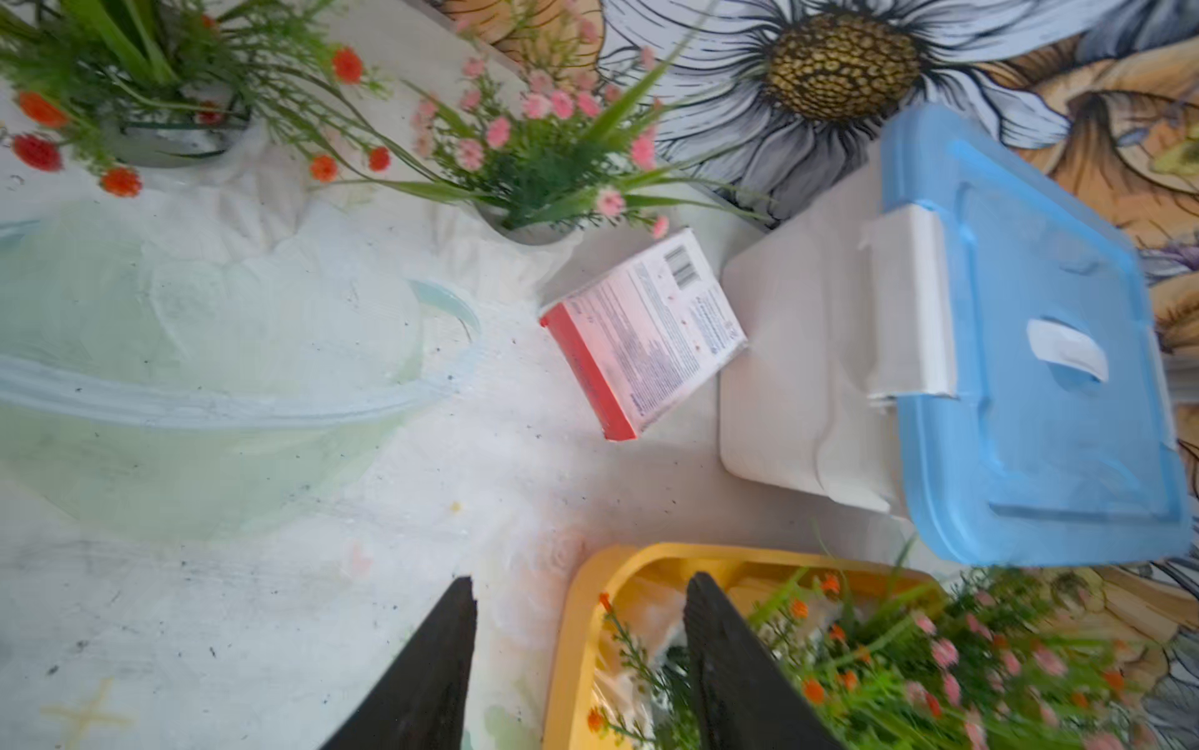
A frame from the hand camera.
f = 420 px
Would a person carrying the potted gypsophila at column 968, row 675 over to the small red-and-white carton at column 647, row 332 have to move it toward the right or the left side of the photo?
Left.
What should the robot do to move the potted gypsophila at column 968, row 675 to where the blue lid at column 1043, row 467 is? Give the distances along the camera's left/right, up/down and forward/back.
Right by 3.6 centimetres, then up by 11.4 centimetres, then back by 0.7 centimetres.
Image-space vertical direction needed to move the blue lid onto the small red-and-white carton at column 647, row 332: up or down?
Up.
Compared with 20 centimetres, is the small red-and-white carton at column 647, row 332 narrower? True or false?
True.
